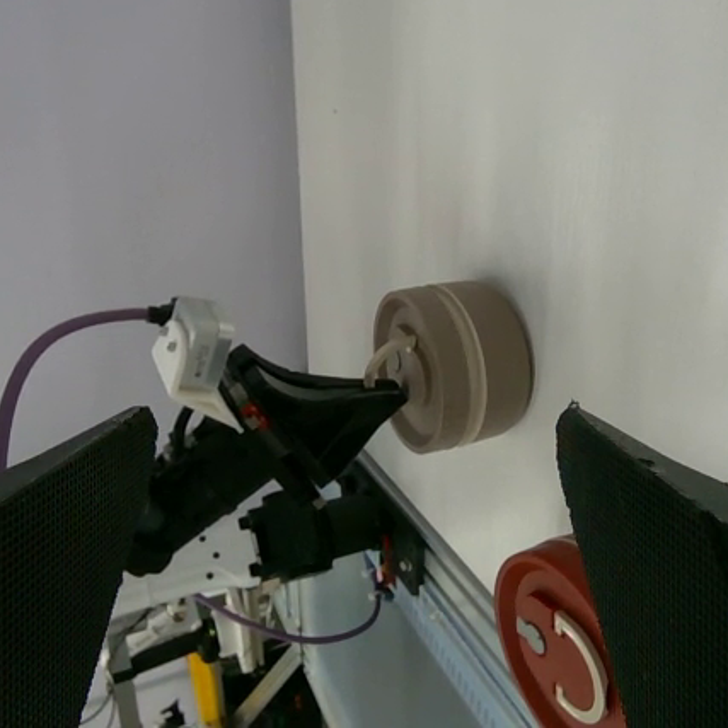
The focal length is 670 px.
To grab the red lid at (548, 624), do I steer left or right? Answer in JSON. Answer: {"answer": "right"}
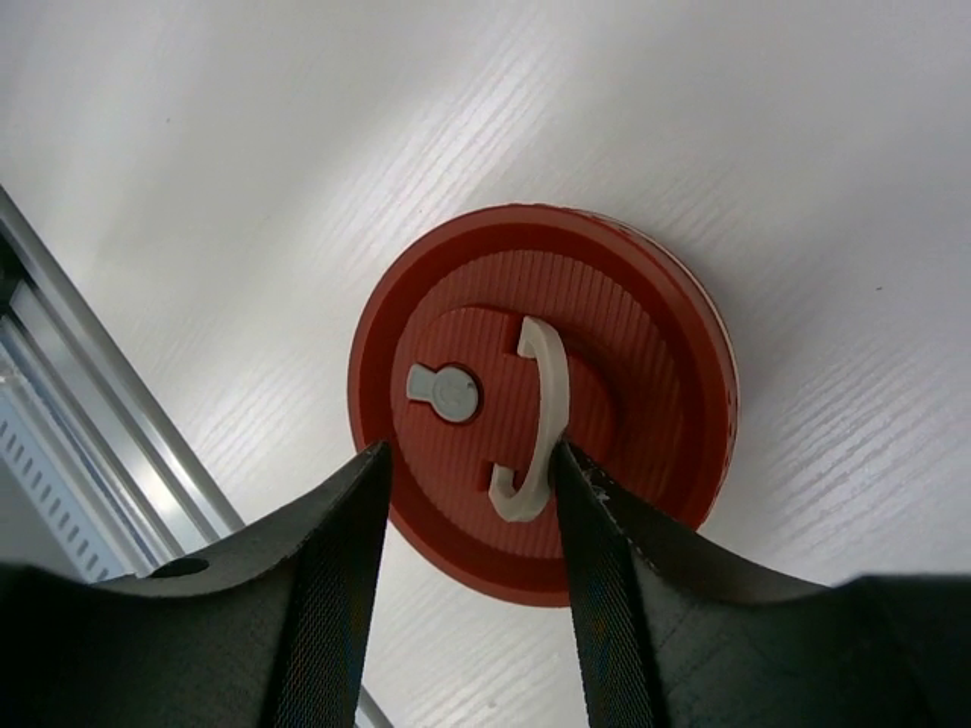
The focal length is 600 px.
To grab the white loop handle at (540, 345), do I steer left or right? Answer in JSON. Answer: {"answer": "right"}
